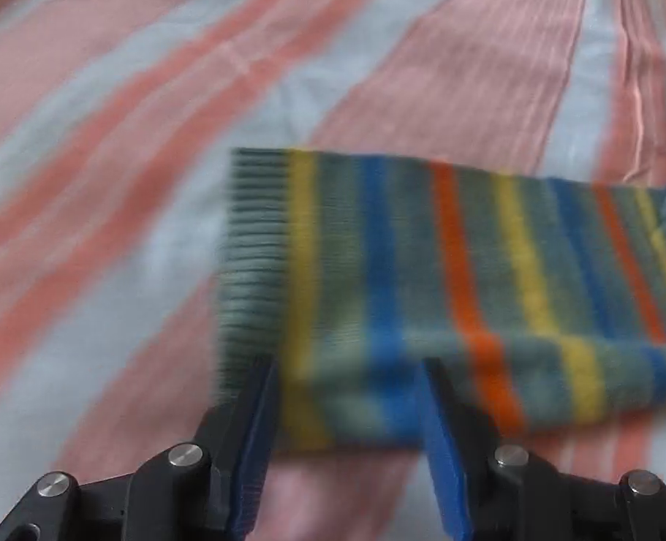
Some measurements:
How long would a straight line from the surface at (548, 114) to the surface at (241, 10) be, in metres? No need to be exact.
0.16 metres
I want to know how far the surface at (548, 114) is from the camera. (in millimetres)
191 millimetres
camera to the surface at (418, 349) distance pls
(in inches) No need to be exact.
5 inches
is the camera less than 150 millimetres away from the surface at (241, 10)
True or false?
false
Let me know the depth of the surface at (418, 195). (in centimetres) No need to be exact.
15 centimetres
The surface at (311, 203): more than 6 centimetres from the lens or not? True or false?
true
